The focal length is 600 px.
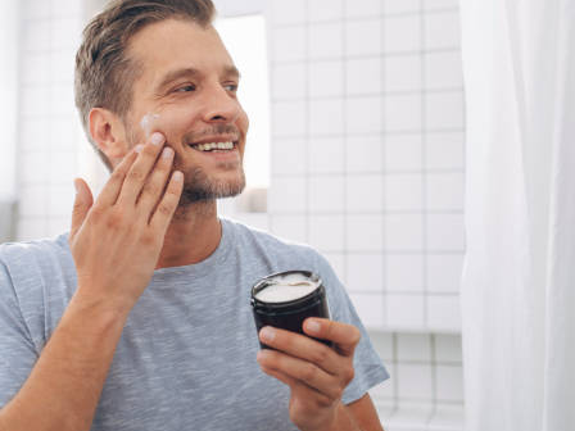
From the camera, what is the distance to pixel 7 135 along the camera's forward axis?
8.11 feet

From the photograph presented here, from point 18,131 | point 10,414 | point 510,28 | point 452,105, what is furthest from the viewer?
point 18,131

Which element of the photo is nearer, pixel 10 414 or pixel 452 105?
pixel 10 414

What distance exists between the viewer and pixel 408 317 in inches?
84.9

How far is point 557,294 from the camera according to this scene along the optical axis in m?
0.94

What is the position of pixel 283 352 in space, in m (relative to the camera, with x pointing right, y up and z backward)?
(-0.01, -0.15, -0.67)

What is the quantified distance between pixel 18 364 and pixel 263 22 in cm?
204

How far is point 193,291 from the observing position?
94cm

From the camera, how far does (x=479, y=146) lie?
1255mm

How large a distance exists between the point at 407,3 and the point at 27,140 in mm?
1660

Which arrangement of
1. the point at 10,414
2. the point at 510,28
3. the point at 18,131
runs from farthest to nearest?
the point at 18,131
the point at 510,28
the point at 10,414

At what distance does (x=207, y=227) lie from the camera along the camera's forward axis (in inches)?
39.7

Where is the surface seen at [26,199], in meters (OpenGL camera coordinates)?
(-1.13, 0.07, -2.53)

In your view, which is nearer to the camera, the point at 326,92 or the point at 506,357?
the point at 506,357

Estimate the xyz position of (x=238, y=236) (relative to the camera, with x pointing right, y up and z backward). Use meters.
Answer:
(-0.09, -0.04, -1.08)

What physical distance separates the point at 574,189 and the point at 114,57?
0.78 meters

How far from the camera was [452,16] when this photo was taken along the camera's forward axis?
2.14 meters

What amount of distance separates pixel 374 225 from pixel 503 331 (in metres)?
1.03

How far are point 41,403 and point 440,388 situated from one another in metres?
1.77

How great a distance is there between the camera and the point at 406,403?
2213mm

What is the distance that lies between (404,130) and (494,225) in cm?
104

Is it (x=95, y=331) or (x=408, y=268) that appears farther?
(x=408, y=268)

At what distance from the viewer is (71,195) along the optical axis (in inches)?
97.8
